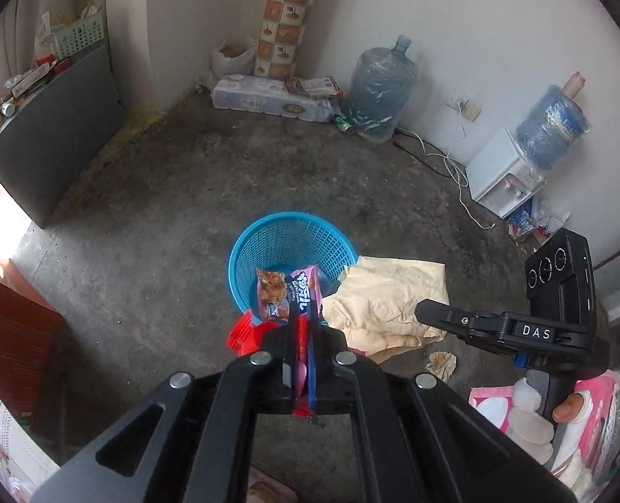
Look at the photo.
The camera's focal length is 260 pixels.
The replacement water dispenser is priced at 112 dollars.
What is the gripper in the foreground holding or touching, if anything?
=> A colourful snack package
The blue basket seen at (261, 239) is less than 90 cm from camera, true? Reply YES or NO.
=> YES
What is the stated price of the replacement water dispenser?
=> 112 dollars
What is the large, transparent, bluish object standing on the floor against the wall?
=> It is a large plastic water bottle.
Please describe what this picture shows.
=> The picture shows a gripper holding a colourful snack package over a blue basket on a dark floor, with a second gripper held by a gloved hand at the right, a cream cloth nearby, and large water bottles against the wall.
